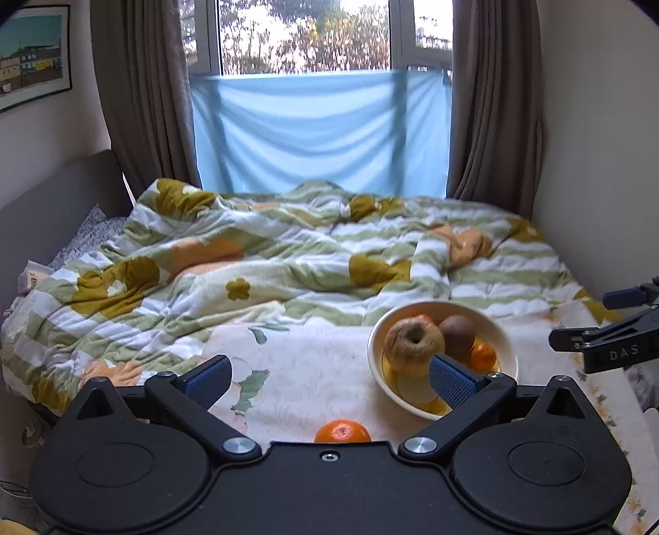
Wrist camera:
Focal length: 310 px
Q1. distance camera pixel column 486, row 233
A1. Maybe 94.6 centimetres.

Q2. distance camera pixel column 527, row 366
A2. Maybe 35.2 centimetres.

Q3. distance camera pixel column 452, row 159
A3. Maybe 129.0 centimetres.

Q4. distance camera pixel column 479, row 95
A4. Maybe 102.8 centimetres.

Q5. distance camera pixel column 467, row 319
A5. Maybe 37.5 centimetres.

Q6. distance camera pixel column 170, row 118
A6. Maybe 111.6 centimetres.

